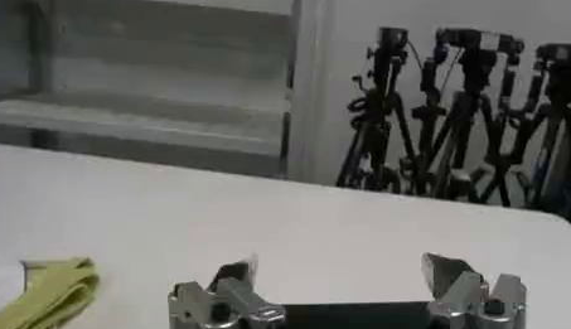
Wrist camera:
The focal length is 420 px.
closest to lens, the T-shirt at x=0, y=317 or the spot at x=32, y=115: the T-shirt at x=0, y=317
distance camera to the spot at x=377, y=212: 57 centimetres
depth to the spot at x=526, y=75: 146 centimetres
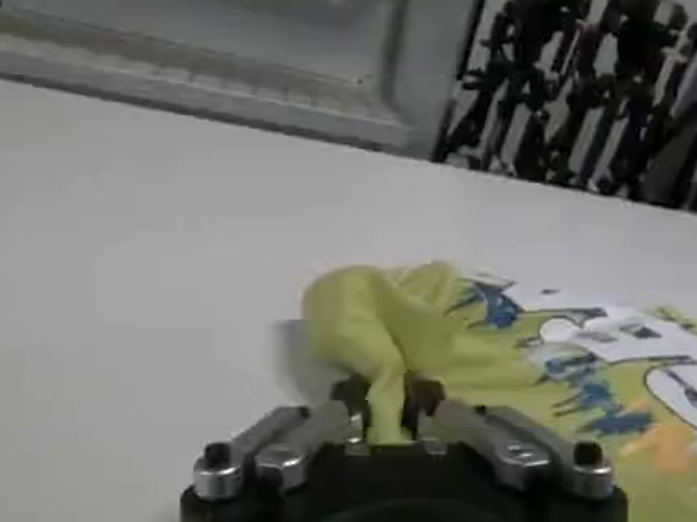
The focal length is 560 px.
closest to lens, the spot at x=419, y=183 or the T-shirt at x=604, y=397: the T-shirt at x=604, y=397
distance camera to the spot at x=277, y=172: 46 centimetres
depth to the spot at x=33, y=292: 25 centimetres
